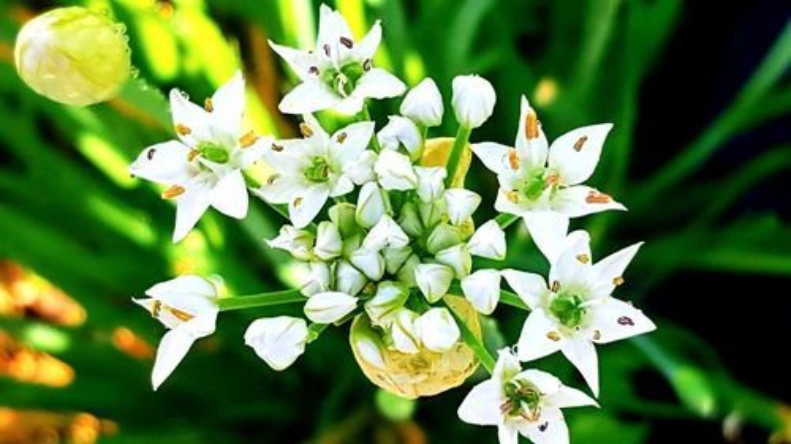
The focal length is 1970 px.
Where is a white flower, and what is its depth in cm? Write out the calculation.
Location: (204, 157)
Opposite edges: (174, 240), (236, 73)
Size in the image = sqrt((236 - 174)**2 + (240 - 73)**2) = 178 px
True size ~ 1.4 cm
Depth = focal length * true size / size in the image = 1970 * 1.4 / 178 = 15.5 cm
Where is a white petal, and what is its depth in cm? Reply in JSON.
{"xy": [530, 146], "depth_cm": 15.2}
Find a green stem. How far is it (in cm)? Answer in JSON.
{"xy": [260, 299], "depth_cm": 14.5}
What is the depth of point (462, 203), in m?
0.145
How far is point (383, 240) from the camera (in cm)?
14.4
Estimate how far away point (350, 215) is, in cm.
14.8
